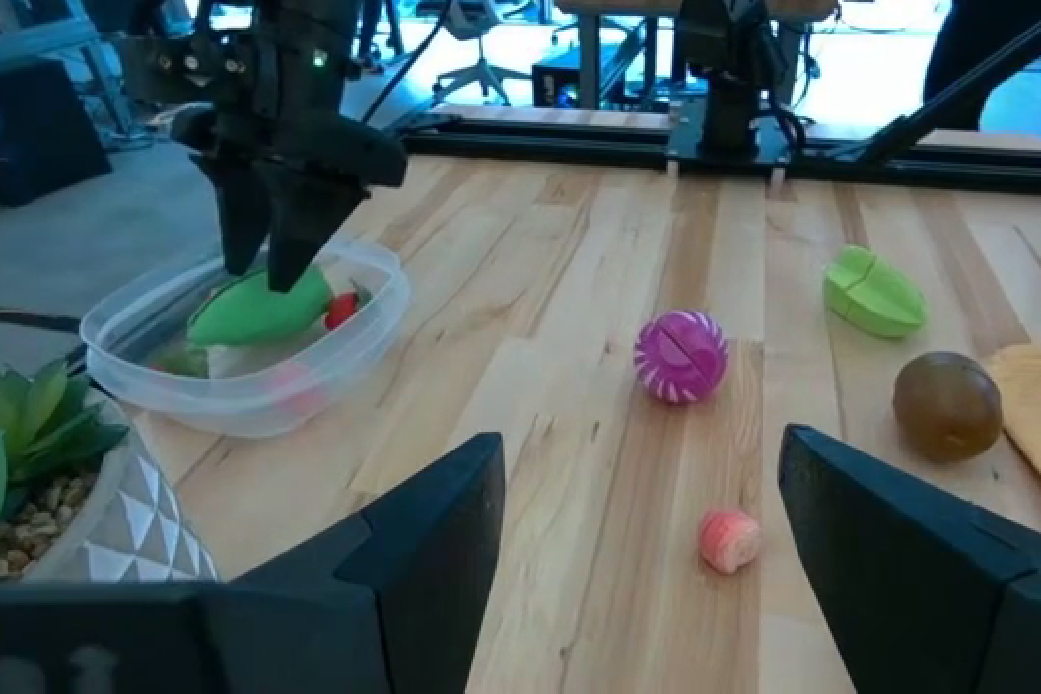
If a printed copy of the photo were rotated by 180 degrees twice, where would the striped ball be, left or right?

Right.

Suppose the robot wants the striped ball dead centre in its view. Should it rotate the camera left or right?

Right.

